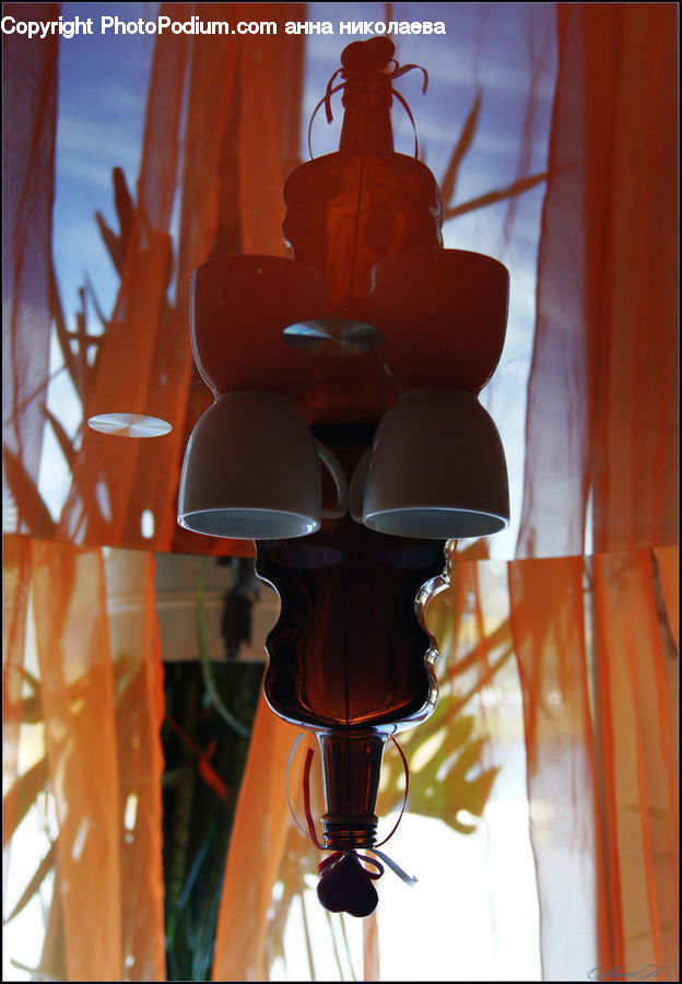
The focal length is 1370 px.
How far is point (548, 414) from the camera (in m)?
0.985
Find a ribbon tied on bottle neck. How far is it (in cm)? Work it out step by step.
Pixel: (348, 864)
Opposite edges: (302, 733), (365, 914)
Size in the image = √((365 - 302)² + (914 - 733)²) = 192 px
Physical size ≈ 11.0 cm
Distance from the camera = focal length · physical size / size in the image = 1370 · 11.0 / 192 = 78.5 cm
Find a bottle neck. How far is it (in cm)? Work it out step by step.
Pixel: (351, 786)
Opposite edges: (349, 850), (352, 730)
Size in the image = √((352 - 349)² + (850 - 730)²) = 120 px
Physical size ≈ 7.0 cm
Distance from the camera = focal length · physical size / size in the image = 1370 · 7.0 / 120 = 79.9 cm
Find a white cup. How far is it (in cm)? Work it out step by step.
Pixel: (255, 471)
Opposite edges: (185, 452), (347, 495)
Size in the image = √((347 - 185)² + (495 - 452)²) = 168 px
Physical size ≈ 9.1 cm
Distance from the camera = focal length · physical size / size in the image = 1370 · 9.1 / 168 = 74.2 cm
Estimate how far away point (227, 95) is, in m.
0.941
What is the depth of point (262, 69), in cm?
93.9
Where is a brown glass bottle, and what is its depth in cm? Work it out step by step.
Pixel: (351, 652)
Opposite edges: (341, 429), (351, 845)
Size in the image = √((351 - 341)² + (845 - 429)²) = 416 px
Physical size ≈ 25.0 cm
Distance from the camera = focal length · physical size / size in the image = 1370 · 25.0 / 416 = 82.3 cm
